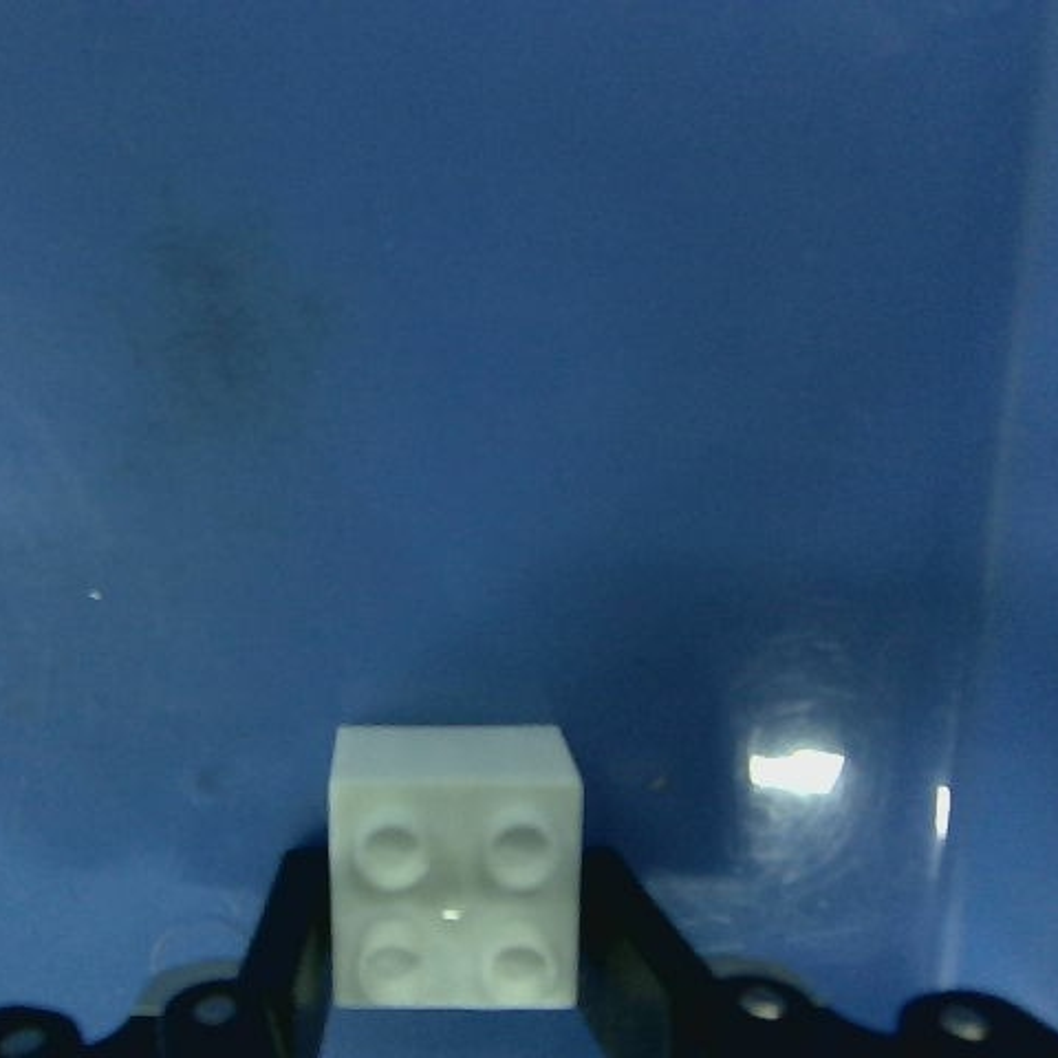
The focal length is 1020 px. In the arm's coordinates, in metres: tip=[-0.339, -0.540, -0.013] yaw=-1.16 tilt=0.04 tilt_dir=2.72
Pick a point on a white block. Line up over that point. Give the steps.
White block: pixel (452, 862)
Going straight down, the gripper lands at: (461, 899)
Error right in the image ≈ -0.001 m
Error up in the image ≈ 0.019 m
Image right, in the arm's axes = (cos(yaw), sin(yaw)) = (cos(-1.16), sin(-1.16)) = (0.399, -0.917)
Image up, in the arm's axes = (-sin(yaw), cos(yaw)) = (0.917, 0.399)
Move = error right × image right + error up × image up = -0.001 × (0.399, -0.917) + 0.019 × (0.917, 0.399) = (0.017, 0.008) m
Target = tip + move = (-0.339, -0.540) + (0.017, 0.008) = (-0.322, -0.532) m
Length of the move = √(0.017² + 0.008²) = 0.019 m
Lined up already (within 0.02 m)? 0.019 < 0.02, so yes
